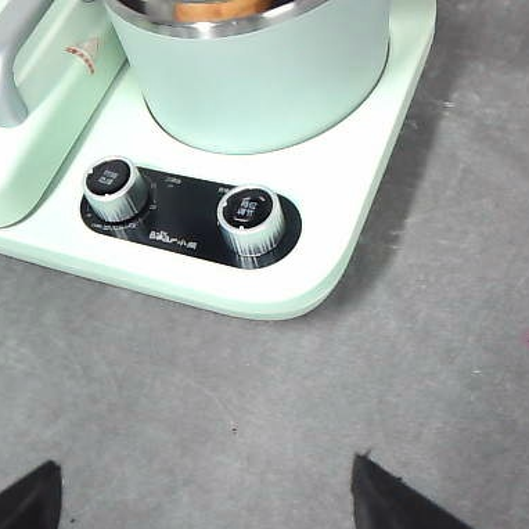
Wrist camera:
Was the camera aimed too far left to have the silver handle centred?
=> No
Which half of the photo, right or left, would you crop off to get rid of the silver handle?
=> Left
